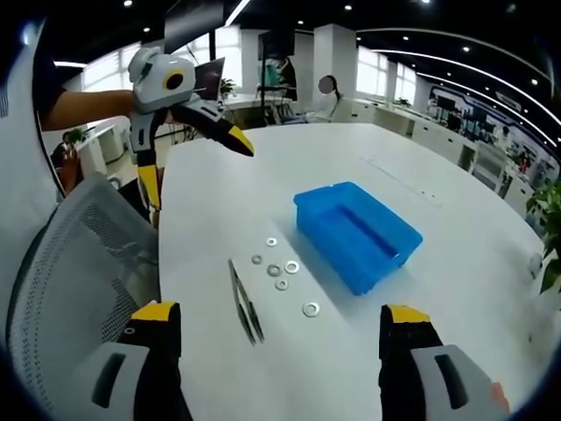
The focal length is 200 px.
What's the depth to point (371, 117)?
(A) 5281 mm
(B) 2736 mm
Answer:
B
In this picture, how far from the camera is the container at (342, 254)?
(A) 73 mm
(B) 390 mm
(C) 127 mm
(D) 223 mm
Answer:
D
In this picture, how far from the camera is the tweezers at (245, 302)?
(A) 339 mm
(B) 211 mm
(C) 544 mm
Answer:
B
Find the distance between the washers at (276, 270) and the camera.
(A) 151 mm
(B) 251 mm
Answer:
B
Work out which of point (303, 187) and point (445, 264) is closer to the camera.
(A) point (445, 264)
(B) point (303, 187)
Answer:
A
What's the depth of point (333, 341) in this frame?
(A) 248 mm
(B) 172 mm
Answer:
B
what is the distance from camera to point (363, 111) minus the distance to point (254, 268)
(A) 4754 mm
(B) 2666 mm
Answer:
B
